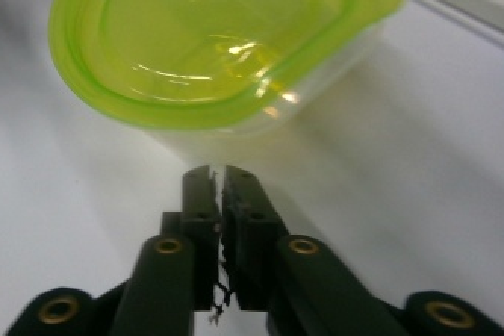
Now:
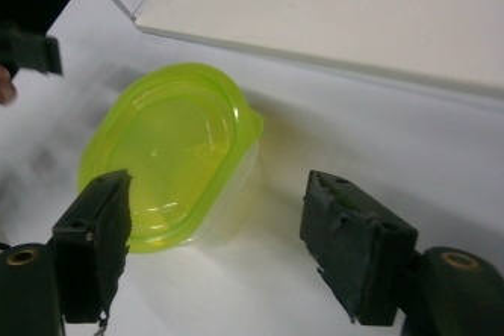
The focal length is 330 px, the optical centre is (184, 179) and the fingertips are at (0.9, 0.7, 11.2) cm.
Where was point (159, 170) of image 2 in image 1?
[193, 24]
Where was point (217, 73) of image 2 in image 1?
out of view
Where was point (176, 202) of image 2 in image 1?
[209, 76]
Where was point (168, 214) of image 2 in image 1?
[179, 87]
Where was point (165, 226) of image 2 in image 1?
[162, 99]
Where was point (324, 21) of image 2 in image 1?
out of view
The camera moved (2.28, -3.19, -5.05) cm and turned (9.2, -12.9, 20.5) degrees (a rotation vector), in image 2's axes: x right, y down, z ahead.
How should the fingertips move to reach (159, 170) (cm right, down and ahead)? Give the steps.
In image 1: (193, 24)
Lens distortion: small
With the camera's turn undone = (193, 24) rotated by (-9.2, 12.9, -20.5) degrees = (221, 76)
Disparity in y = 76 - 170 = -94 px
Pixels from centre = 76 - 179 = -103 px
Depth = (focal length × move down - pixels from centre × move ahead) / disparity = (330 × (-3.19) - (-103) × (-5.05)) / (-94) = (-1052.7 - 520.15) / (-94) = -1572.85 / (-94) = 16.7 cm
Right of the camera = (x - centre x) × depth / focal length = (159 - 184) × 16.7 / 330 = -1.3 cm
Down from the camera = (y - centre y) × depth / focal length = (170 - 179) × 16.7 / 330 = -0.5 cm
From the fingertips = (right, down, depth) - fingertips = (-1.3, -0.5, 16.7) - (0.9, 0.7, 11.2) = (-2.2, -1.2, 5.5) cm
If I closed now, would that point be between the fingertips? no
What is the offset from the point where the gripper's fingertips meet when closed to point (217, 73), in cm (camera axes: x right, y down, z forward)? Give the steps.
In image 1: out of view, so can't triangulate
Estimated depth ≈ 16.3 cm
Right of the camera = (x - centre x) × depth / focal length = (217 - 184) × 16.3 / 330 = 1.6 cm
Down from the camera = (y - centre y) × depth / focal length = (73 - 179) × 16.3 / 330 = -5.2 cm
From the fingertips = (right, down, depth) - fingertips = (1.6, -5.2, 16.3) - (0.9, 0.7, 11.2) = (0.7, -5.9, 5.1) cm
If I closed now, would that point be between the fingertips? no
